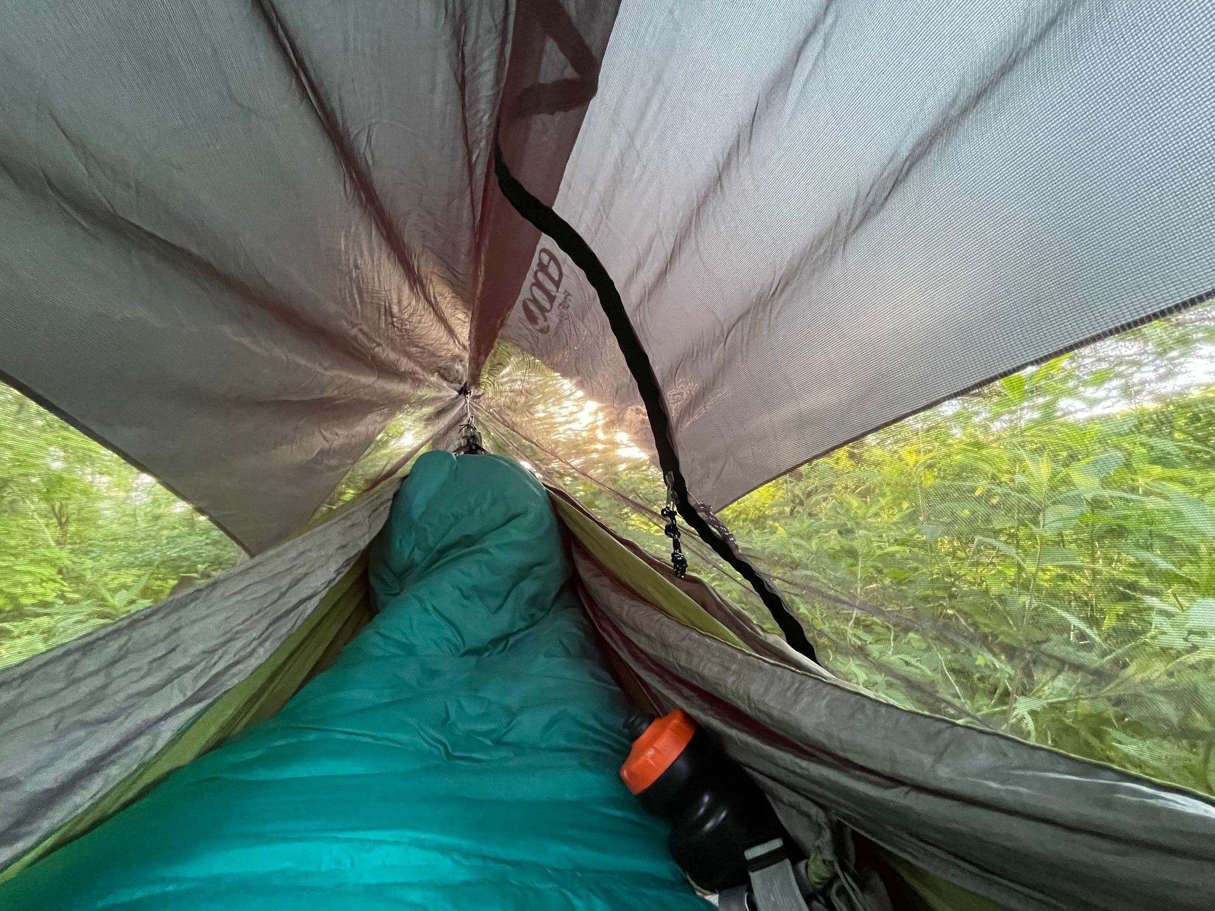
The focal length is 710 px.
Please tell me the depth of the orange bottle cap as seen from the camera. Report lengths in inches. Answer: 21.3 inches
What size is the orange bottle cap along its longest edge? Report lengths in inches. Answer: 2.8 inches
